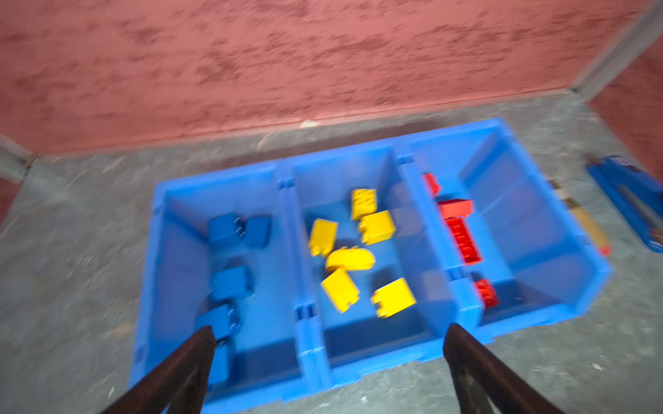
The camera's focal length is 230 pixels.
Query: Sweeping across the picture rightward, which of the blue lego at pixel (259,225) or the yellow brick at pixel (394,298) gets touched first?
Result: The blue lego.
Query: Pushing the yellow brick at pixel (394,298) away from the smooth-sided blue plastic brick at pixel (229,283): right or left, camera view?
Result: Right.
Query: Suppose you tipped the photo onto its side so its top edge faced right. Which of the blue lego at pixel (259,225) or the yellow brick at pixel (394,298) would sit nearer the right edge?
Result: The blue lego.
